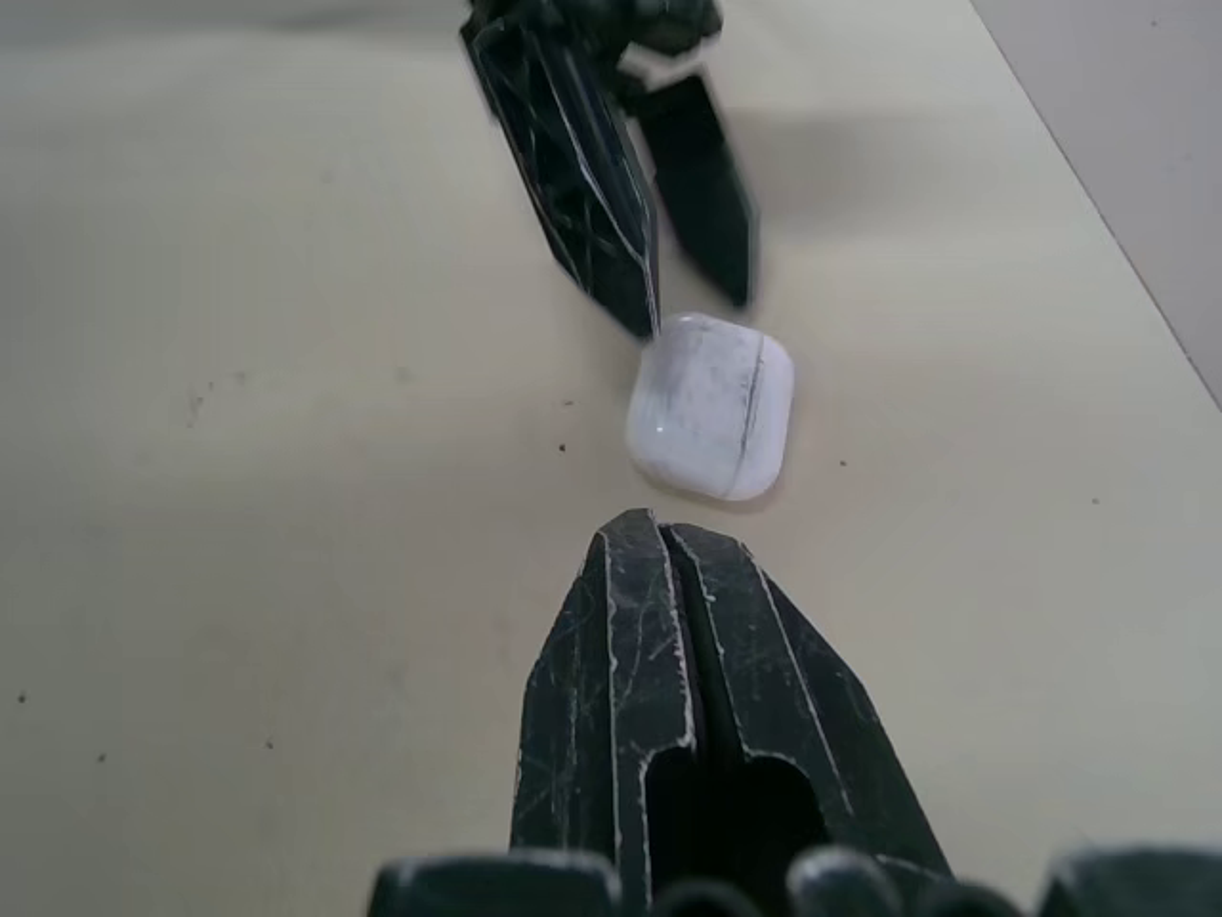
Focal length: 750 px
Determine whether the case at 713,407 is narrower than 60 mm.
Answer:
Yes.
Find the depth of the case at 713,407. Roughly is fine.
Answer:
Roughly 211 mm.
